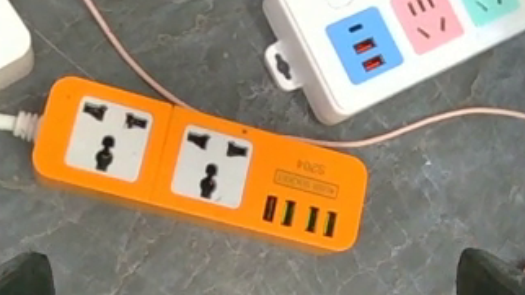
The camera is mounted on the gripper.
Input: Which of the orange socket strip at (126, 149) or the white socket strip at (400, 7) would a wiper moving upward from the image's bottom border reach sooner?
Output: The orange socket strip
Input: After rotating the image 180 degrees, does the white socket strip at (400, 7) appear to the left of the orange socket strip at (126, 149)?
Output: Yes
Input: If I tell you to grab whichever is farther right in the image, which do you take, the white socket strip at (400, 7) or the orange socket strip at (126, 149)?
Output: The white socket strip
